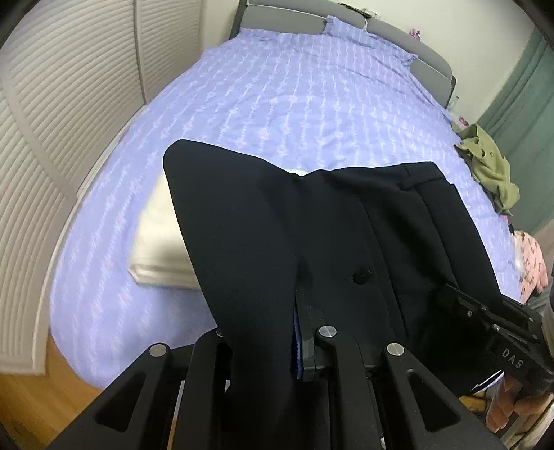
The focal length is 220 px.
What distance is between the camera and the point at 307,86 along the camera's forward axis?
0.70 meters

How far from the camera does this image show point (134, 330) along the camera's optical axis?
0.953 ft

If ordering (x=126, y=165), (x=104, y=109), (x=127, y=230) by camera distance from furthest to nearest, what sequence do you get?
(x=104, y=109)
(x=126, y=165)
(x=127, y=230)

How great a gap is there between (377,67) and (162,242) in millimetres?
1393

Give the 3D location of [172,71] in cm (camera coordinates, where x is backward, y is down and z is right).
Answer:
(-127.0, -120.3, -79.7)

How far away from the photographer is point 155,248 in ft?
1.05

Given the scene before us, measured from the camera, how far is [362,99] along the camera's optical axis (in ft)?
2.46

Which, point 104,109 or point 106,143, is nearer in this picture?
point 104,109

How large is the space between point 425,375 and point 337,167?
1.688 ft

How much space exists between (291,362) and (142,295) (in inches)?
13.89

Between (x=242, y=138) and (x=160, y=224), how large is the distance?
28.4 centimetres

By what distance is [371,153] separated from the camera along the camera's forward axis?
57.2 centimetres

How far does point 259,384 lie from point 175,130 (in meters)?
0.57

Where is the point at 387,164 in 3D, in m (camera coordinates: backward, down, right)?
(-0.565, -0.178, 0.316)

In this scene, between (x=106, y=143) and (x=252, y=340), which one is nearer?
(x=252, y=340)

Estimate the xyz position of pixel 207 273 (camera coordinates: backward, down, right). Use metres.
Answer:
(-0.085, 0.019, -0.028)

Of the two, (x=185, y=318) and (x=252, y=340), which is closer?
(x=252, y=340)

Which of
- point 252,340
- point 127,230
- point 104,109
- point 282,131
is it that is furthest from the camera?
point 104,109

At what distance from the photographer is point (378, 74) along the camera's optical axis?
3.168 ft

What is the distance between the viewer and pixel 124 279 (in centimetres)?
32.3

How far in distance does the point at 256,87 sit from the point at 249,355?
761mm

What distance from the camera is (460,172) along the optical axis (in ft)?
2.37

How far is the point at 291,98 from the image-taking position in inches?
24.74
